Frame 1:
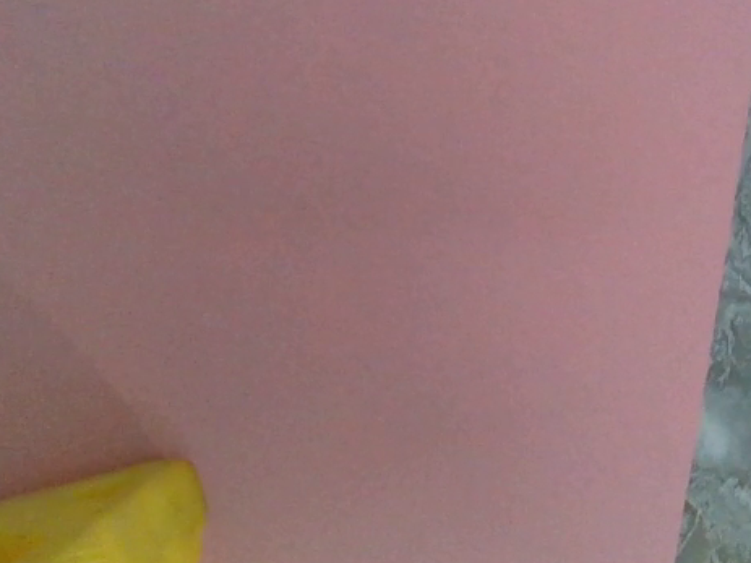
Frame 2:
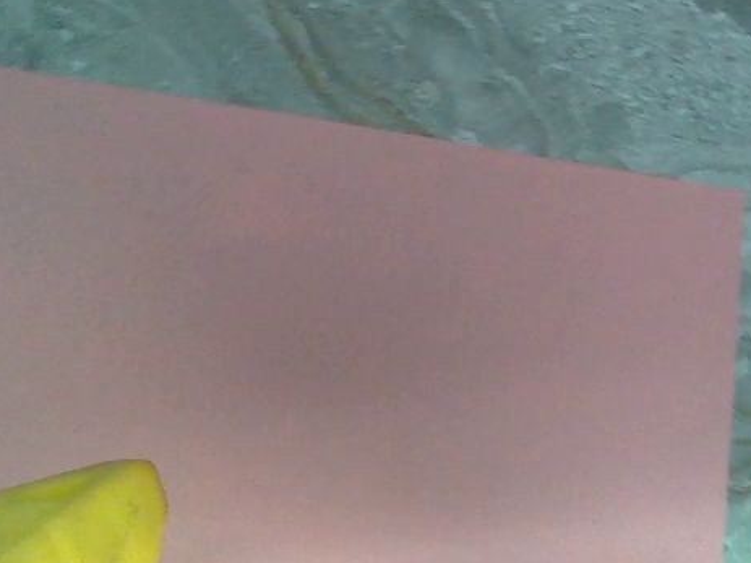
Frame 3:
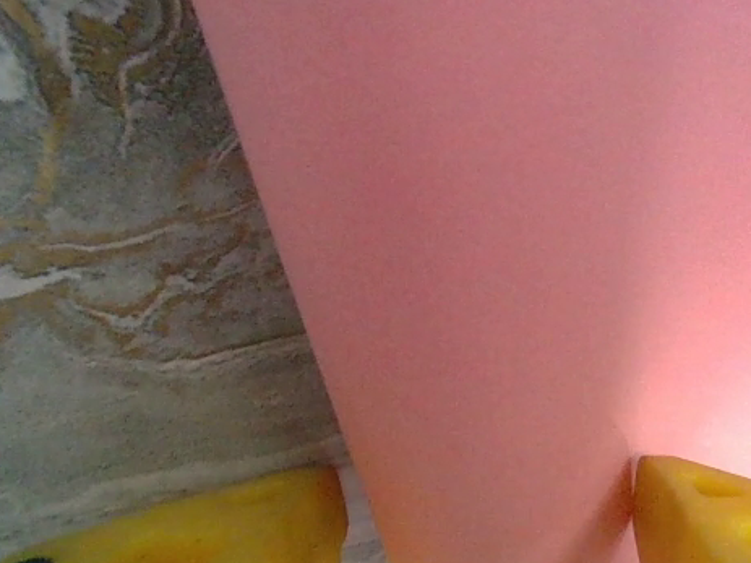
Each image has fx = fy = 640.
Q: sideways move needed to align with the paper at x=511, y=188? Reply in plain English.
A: Should be 0.4 cm right.
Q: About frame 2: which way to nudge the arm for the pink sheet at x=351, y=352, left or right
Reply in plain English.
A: The answer is left.
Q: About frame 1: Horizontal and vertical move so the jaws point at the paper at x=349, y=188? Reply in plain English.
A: 2.2 cm left and 3.6 cm up in the gripper frame.
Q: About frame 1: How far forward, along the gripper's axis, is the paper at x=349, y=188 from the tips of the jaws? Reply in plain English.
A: Looks like 3.1 cm.
